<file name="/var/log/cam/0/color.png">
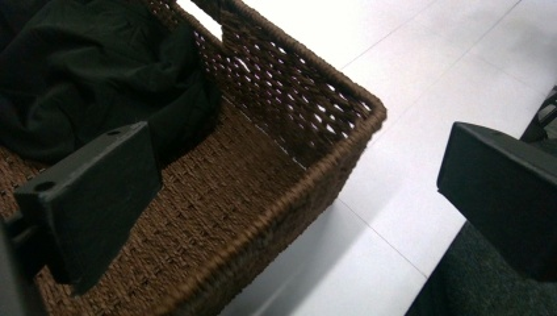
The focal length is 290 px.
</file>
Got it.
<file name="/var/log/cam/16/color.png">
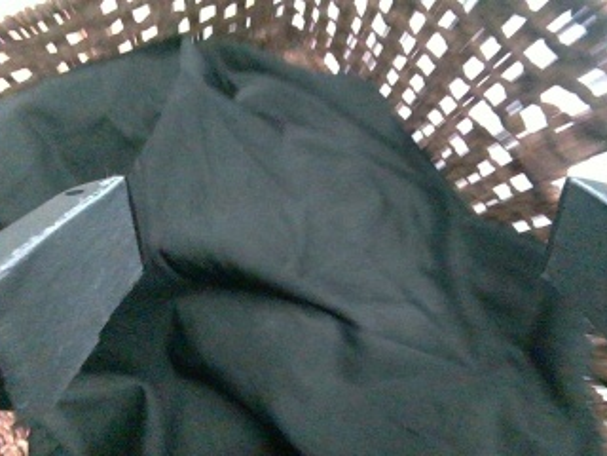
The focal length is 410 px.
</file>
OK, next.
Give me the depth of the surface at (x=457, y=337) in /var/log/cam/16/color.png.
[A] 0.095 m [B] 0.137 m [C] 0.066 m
[B]
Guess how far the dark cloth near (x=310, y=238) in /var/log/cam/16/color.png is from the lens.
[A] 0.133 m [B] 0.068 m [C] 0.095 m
[A]
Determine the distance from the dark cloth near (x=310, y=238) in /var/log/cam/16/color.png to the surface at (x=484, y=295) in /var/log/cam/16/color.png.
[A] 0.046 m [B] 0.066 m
[B]
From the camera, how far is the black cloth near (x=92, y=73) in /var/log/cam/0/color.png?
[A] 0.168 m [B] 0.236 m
[B]
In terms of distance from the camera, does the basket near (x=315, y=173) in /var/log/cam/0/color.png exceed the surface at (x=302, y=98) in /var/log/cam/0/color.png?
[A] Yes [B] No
[B]
